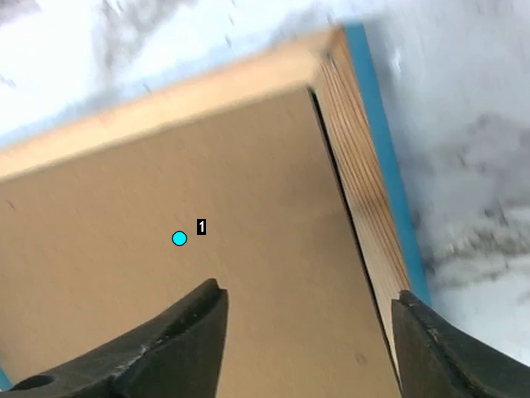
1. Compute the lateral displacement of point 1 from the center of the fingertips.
Left 6.1 cm.
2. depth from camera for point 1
21.5 cm.
